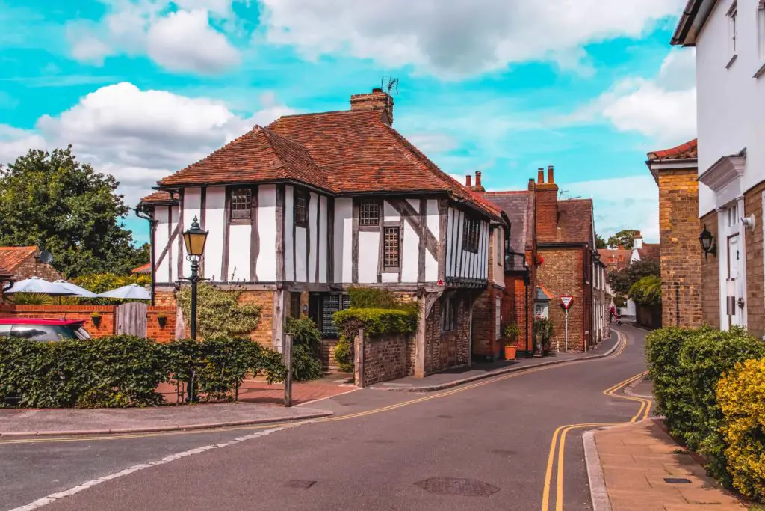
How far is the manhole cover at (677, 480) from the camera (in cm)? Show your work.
Edge pixels: (664, 480), (690, 480)
Physical span ≈ 33.1 cm
Span in pixels = 690 − 664 = 26 px
Focal length ≈ 720 px
Depth = focal length × physical span / span in pixels = 720 × 33.1 / 26 = 916.6 cm
